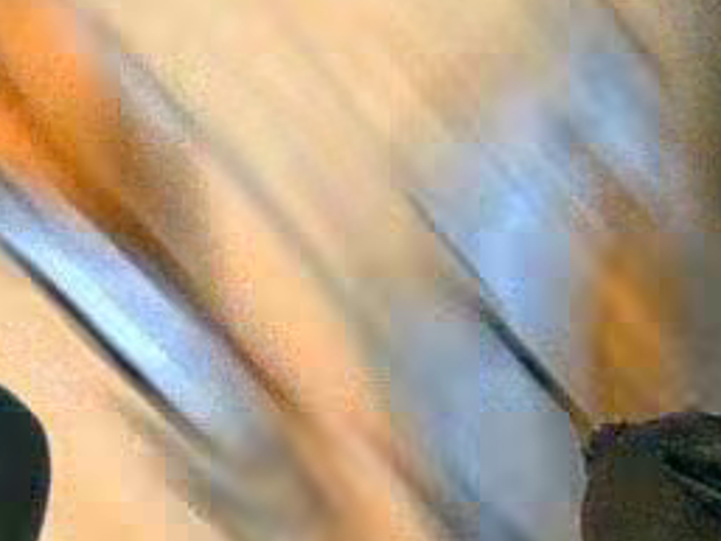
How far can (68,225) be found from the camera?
0.284m

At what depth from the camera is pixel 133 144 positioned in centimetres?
31.5

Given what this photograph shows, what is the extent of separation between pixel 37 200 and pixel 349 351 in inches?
3.51

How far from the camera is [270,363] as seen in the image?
0.906 ft

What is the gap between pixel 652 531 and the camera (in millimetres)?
93

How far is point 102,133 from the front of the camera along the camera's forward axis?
315 mm

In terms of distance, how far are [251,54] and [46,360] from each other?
152 millimetres

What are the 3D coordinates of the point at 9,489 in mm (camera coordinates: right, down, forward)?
(-29, 18, 91)

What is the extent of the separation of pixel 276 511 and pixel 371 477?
0.032 meters

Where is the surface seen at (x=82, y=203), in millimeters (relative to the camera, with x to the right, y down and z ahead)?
(-72, -17, 292)

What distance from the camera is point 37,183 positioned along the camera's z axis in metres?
0.293

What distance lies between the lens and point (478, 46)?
0.436 metres

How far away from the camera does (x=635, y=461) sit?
0.099m

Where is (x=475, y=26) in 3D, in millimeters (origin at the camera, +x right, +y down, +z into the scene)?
(42, -90, 445)

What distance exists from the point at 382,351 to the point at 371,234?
0.043m

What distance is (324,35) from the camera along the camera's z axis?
1.309ft
